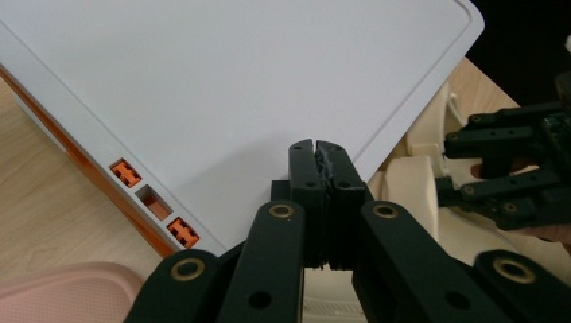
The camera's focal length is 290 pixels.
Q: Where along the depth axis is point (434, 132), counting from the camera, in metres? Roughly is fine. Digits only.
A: 0.20
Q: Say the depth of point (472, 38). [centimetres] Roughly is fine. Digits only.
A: 18
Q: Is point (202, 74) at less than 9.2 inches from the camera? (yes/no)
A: Yes.
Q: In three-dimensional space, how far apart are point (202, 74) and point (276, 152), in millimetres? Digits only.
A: 44
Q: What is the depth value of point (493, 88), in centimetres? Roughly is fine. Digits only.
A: 47
